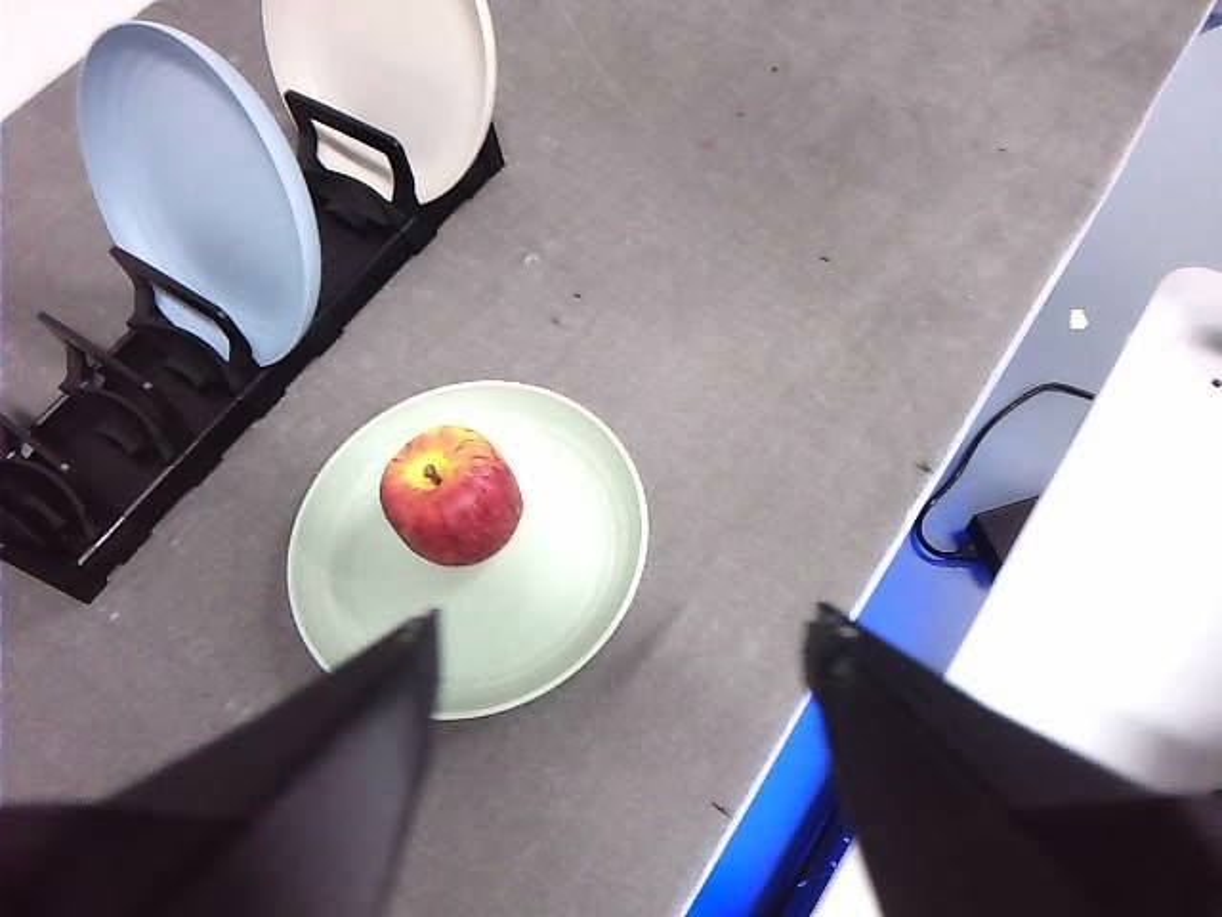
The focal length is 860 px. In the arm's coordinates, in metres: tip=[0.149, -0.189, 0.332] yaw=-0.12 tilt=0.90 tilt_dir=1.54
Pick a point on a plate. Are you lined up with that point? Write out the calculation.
Plate: at (527, 612)
Going straight down, the gripper lands at: (706, 871)
Error right in the picture ≈ -0.091 m
Error up in the picture ≈ 0.129 m
Picture right, in the arm's axes = (cos(yaw), sin(yaw)) = (cos(-0.12), sin(-0.12)) = (0.993, -0.120)
Picture up, in the arm's axes = (-sin(yaw), cos(yaw)) = (0.120, 0.993)
Move = error right * picture right + error up * picture up = -0.091 * (0.993, -0.120) + 0.129 * (0.120, 0.993) = (-0.075, 0.139) m
New position = tip + move = (0.149, -0.189) + (-0.075, 0.139) = (0.074, -0.050) m
Length of the move = sqrt((-0.075)^2 + 0.139^2) = 0.158 m
Lined up (within 0.02 m)? 0.158 >= 0.02, so no
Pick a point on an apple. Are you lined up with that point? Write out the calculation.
Apple: at (451, 497)
Going straight down, the gripper lands at: (706, 871)
Error right in the picture ≈ -0.120 m
Error up in the picture ≈ 0.171 m
Picture right, in the arm's axes = (cos(yaw), sin(yaw)) = (cos(-0.12), sin(-0.12)) = (0.993, -0.120)
Picture up, in the arm's axes = (-sin(yaw), cos(yaw)) = (0.120, 0.993)
Move = error right * picture right + error up * picture up = -0.120 * (0.993, -0.120) + 0.171 * (0.120, 0.993) = (-0.099, 0.184) m
New position = tip + move = (0.149, -0.189) + (-0.099, 0.184) = (0.050, -0.005) m
Length of the move = sqrt((-0.099)^2 + 0.184^2) = 0.209 m
Lined up (within 0.02 m)? 0.209 >= 0.02, so no
